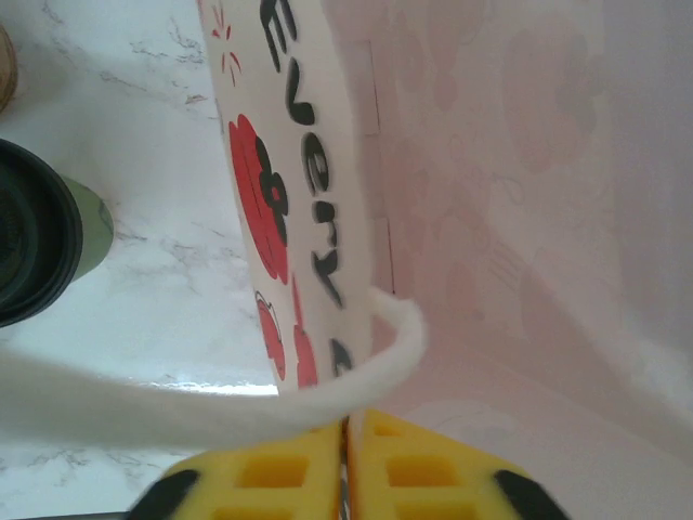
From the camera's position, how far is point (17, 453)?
30.2 centimetres

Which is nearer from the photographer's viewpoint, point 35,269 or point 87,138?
point 35,269

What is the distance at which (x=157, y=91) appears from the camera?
29.7cm

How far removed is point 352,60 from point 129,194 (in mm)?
190

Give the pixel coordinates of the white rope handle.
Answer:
(357, 379)

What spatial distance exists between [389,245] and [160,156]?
0.589ft

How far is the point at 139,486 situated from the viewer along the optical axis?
1.054ft

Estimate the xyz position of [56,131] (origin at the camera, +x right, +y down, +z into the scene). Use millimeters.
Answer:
(-197, -90, 287)

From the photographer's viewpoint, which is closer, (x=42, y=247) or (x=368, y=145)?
(x=42, y=247)

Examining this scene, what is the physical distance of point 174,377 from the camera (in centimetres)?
31.9

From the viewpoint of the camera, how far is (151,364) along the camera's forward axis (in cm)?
31.4

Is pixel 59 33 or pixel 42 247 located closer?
pixel 42 247

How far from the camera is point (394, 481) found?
0.07 m

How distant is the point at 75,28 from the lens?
0.28 metres

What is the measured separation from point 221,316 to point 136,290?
0.06 metres

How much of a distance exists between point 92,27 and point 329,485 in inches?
13.39

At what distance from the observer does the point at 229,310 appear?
0.32 metres

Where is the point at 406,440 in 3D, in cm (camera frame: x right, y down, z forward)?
(1.0, 3.1, 7.4)
